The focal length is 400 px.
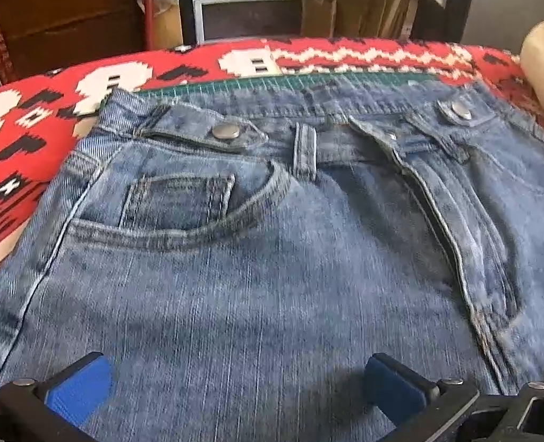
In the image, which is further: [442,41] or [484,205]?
[442,41]

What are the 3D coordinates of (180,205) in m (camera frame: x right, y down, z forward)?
(-0.046, -0.008, 0.198)

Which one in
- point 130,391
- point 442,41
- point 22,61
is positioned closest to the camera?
point 130,391

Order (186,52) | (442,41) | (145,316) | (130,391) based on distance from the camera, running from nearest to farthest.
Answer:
(130,391)
(145,316)
(186,52)
(442,41)

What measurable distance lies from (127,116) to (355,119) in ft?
0.514

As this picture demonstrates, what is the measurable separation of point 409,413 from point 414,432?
0.038 metres

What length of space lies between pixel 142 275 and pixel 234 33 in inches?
59.92

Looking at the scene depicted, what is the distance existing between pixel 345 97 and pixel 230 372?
215 millimetres

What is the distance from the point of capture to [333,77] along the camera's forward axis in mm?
325

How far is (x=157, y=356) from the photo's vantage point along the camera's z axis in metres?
0.148

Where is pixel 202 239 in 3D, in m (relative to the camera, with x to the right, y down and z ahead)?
(-0.033, 0.009, 0.186)

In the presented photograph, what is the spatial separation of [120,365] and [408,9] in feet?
4.804

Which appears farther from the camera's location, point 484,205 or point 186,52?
point 186,52

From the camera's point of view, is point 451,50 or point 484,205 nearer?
point 484,205

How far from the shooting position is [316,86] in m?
0.293

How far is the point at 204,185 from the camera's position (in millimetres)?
203

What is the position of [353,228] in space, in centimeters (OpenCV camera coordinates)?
(4.2, 0.4, 20.2)

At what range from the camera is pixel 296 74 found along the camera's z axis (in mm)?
323

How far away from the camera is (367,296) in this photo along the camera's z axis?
17.2 centimetres

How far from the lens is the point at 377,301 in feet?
0.558

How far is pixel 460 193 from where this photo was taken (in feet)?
0.699

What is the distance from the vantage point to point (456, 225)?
7.44 inches

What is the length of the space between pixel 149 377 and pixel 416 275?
0.426 ft
